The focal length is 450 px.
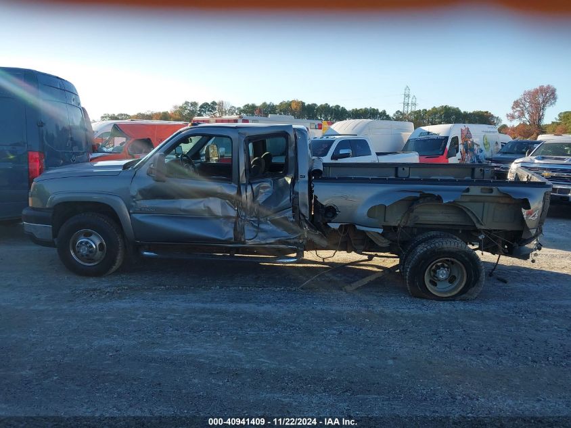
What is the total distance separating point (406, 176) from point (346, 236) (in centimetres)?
151

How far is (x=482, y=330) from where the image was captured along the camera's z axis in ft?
14.8

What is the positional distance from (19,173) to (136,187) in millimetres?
3246

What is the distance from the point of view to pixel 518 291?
18.7ft

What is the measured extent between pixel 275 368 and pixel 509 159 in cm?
1598

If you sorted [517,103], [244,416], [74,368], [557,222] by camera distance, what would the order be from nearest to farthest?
[244,416]
[74,368]
[557,222]
[517,103]

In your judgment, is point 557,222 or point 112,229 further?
point 557,222

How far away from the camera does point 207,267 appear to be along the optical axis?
6.51m

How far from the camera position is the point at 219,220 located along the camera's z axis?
18.1ft

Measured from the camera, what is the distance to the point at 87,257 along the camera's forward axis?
19.0 feet

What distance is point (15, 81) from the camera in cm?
745

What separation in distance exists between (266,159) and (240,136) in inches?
23.7

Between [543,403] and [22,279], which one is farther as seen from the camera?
[22,279]

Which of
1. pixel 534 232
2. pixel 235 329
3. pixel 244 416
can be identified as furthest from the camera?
pixel 534 232

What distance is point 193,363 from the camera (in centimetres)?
377

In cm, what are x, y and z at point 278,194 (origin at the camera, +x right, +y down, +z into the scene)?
(-9, -24, 555)

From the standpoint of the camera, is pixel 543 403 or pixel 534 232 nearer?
pixel 543 403

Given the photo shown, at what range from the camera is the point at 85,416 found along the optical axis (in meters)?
3.06

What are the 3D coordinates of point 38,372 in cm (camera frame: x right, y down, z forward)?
(-198, 127, 361)

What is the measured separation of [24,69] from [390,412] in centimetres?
770

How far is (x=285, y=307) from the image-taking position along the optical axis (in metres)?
5.00

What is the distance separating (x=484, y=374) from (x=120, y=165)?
16.0 feet

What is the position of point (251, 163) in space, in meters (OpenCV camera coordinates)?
(-0.43, -0.63, 5.66)
